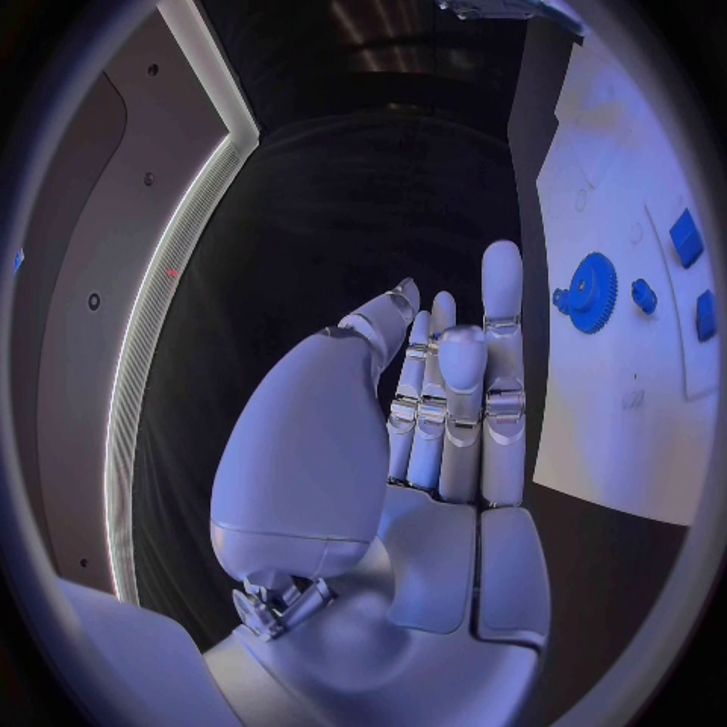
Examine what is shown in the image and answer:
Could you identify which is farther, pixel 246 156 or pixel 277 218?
pixel 246 156

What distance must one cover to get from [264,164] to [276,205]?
47.3 centimetres

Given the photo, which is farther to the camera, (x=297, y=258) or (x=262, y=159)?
(x=262, y=159)

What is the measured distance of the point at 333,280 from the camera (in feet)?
2.141

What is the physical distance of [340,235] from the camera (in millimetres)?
690

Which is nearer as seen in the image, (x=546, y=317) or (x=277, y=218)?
(x=546, y=317)

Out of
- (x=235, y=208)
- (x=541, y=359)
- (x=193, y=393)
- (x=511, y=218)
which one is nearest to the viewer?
(x=541, y=359)

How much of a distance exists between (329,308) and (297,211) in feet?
1.492

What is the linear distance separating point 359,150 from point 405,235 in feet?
1.662

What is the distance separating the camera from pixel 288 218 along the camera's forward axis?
2.559 ft

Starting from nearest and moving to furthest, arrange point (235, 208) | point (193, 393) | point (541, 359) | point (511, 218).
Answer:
point (541, 359) → point (511, 218) → point (193, 393) → point (235, 208)

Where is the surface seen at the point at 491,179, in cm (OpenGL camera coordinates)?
(49.2, 58.8, -60.6)

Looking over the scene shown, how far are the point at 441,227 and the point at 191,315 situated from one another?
118.4 centimetres

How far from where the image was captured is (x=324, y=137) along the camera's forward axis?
34.18 inches

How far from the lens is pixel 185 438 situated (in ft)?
2.267

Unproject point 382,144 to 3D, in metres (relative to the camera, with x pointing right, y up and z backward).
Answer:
(0.070, 0.814, -0.750)

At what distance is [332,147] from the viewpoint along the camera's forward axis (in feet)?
2.715

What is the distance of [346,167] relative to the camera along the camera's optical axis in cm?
77.0

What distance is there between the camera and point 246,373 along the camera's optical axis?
66.5 centimetres

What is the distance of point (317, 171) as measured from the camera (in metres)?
0.810

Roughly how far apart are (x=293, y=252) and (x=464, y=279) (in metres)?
0.616

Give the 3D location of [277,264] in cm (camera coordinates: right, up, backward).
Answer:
(-34.9, 31.5, -73.2)

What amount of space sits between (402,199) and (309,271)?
1.319ft
